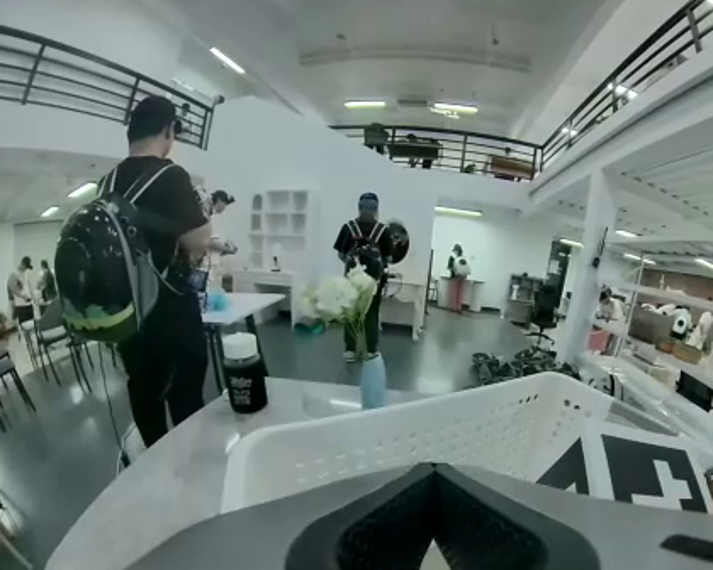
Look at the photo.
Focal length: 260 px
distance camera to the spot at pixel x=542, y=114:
361 centimeters.
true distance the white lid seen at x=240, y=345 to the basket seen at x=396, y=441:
42 centimeters.
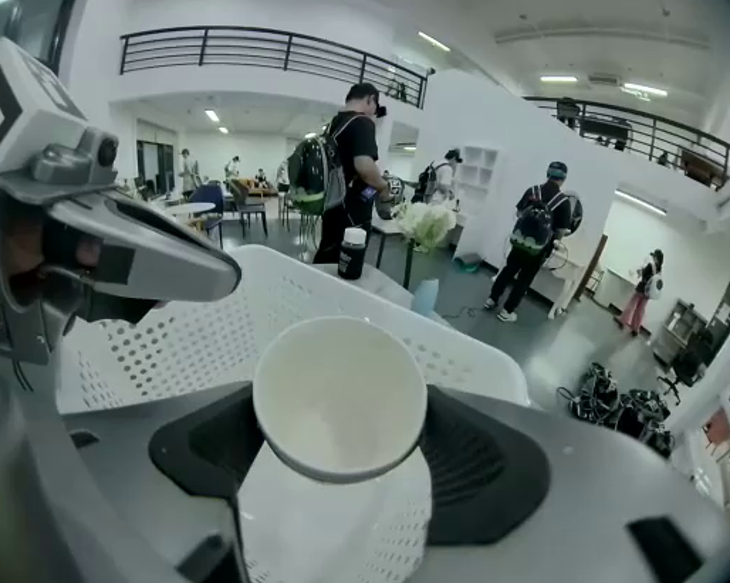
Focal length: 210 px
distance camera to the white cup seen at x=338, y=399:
8 centimeters.
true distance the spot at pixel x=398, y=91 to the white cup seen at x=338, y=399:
547 centimeters.
